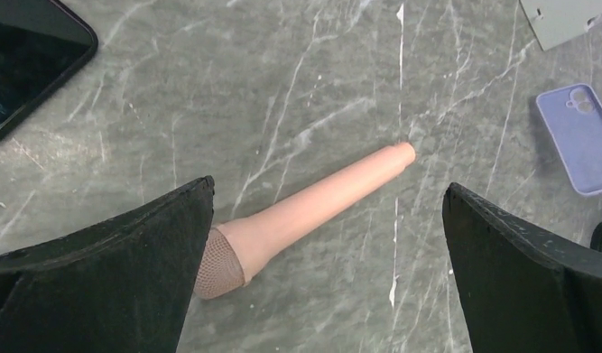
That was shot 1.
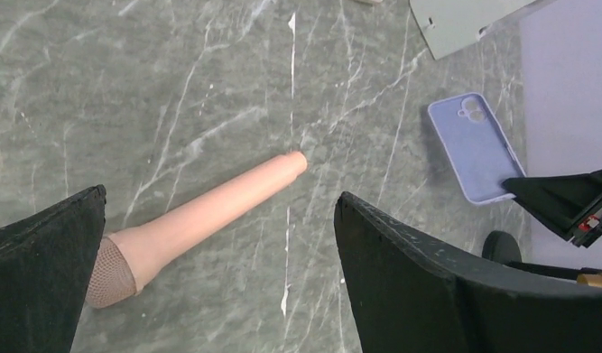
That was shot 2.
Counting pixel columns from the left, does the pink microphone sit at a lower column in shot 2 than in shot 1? Yes.
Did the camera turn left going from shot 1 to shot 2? No.
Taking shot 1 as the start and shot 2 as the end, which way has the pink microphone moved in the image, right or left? Left.
